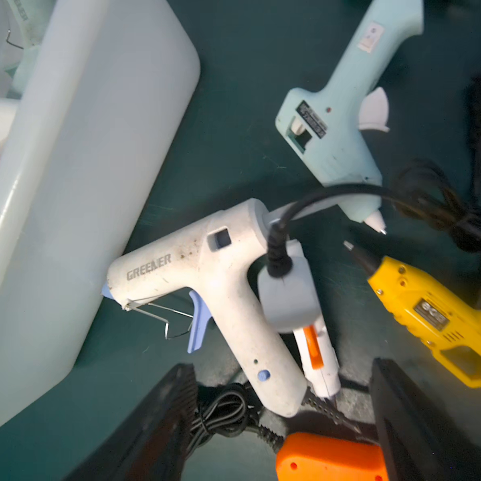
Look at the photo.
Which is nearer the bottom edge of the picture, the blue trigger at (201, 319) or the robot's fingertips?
the robot's fingertips
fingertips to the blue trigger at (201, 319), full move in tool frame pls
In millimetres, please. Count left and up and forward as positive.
62, -70, 99
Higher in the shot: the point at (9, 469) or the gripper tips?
the gripper tips
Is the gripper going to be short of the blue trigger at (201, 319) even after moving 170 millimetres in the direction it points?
no
